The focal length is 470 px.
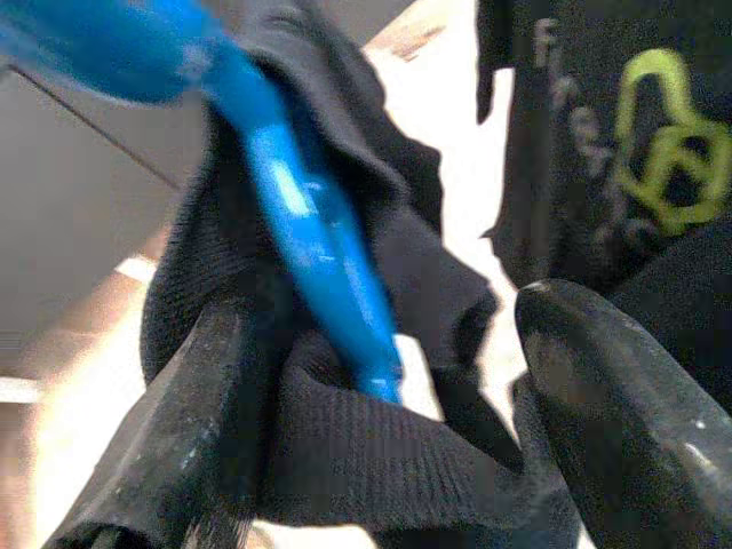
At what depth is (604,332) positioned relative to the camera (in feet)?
0.234

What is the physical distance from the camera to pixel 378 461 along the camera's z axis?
75 mm

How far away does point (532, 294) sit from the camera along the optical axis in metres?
0.095

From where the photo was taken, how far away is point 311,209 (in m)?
0.094

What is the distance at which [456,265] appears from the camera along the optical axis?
0.161 metres

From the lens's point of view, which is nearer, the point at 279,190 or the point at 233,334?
the point at 233,334

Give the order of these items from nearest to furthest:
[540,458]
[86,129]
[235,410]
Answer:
[235,410] → [540,458] → [86,129]

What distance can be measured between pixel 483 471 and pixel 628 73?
0.210m

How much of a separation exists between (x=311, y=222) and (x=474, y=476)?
2.17 inches

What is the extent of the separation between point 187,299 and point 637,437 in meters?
0.078

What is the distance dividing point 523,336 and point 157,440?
0.073 m

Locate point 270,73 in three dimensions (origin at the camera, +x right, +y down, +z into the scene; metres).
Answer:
(-0.019, -0.040, 0.092)

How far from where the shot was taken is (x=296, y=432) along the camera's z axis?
0.078 metres

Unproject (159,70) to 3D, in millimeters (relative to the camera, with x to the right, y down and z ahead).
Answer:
(-28, -27, 62)

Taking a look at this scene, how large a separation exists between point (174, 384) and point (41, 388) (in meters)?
1.238

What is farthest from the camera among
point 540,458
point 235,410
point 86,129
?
point 86,129

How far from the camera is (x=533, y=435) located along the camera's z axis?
88 mm

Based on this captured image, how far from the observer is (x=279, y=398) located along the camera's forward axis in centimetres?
8.1

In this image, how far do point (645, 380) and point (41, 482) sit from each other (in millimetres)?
1222

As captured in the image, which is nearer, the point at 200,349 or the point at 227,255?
the point at 200,349

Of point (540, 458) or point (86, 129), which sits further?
point (86, 129)

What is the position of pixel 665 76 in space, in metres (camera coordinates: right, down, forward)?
(0.124, -0.082, 0.193)

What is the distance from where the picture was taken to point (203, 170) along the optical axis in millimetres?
92
